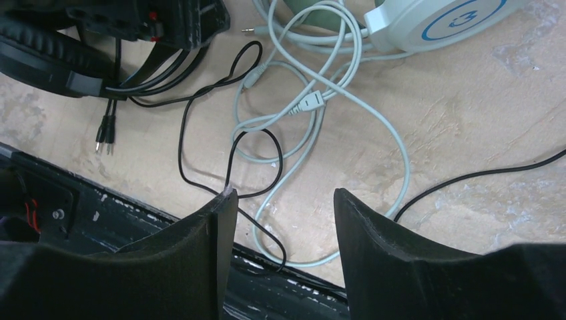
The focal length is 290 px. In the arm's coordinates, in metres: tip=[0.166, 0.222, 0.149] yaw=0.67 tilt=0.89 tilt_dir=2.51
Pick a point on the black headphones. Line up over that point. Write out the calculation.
Black headphones: at (48, 60)
Spot straight below the gripper: (330, 173)
Gap right in the image ≈ -0.249 m
Gap up in the image ≈ 0.106 m
Image right, in the arm's axes = (cos(yaw), sin(yaw)) = (cos(0.67), sin(0.67)) = (0.784, 0.621)
Image up, in the arm's axes = (-sin(yaw), cos(yaw)) = (-0.621, 0.784)
Move = gap right · image right + gap up · image up = -0.249 · (0.784, 0.621) + 0.106 · (-0.621, 0.784) = (-0.261, -0.072) m
Target = tip + move = (0.166, 0.222) + (-0.261, -0.072) = (-0.095, 0.150) m
Distance to move = √((-0.261)² + (-0.072)²) = 0.271 m
Lined up before the move (within 0.02 m)? 0.271 ≥ 0.02, so no
